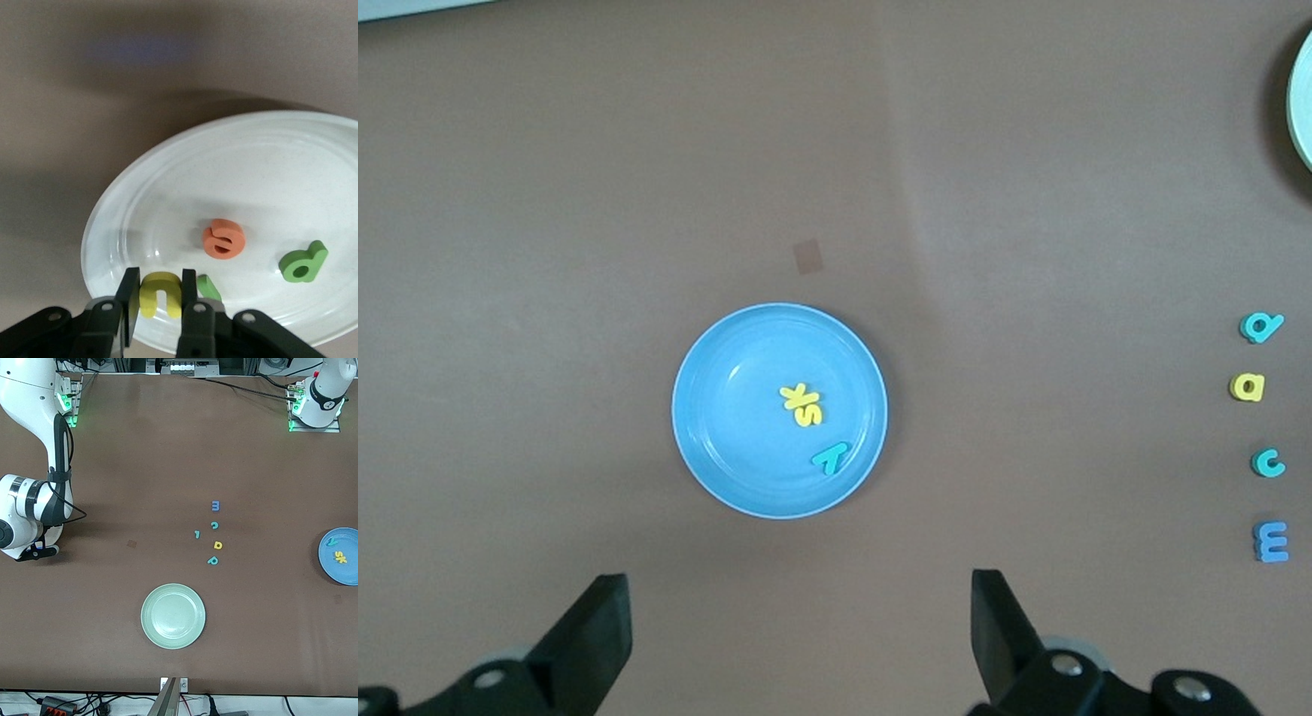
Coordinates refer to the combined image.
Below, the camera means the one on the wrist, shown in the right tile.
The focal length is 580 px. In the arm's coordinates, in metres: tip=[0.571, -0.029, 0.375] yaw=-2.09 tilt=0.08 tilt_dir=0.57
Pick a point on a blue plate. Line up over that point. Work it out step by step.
Blue plate: at (718, 432)
Spot straight below the gripper: (857, 410)
Error right in the image ≈ -0.133 m
Error up in the image ≈ -0.022 m
Image right, in the arm's axes = (cos(yaw), sin(yaw)) = (cos(-2.09), sin(-2.09)) = (-0.496, -0.868)
Image up, in the arm's axes = (-sin(yaw), cos(yaw)) = (0.868, -0.496)
Move = error right · image right + error up · image up = -0.133 · (-0.496, -0.868) + (-0.022) · (0.868, -0.496) = (0.047, 0.126) m
Goal = tip + move = (0.571, -0.029) + (0.047, 0.126) = (0.618, 0.097) m
Distance to move = √(0.047² + 0.126²) = 0.134 m
Already lined up (within 0.02 m)? 0.134 ≥ 0.02, so no
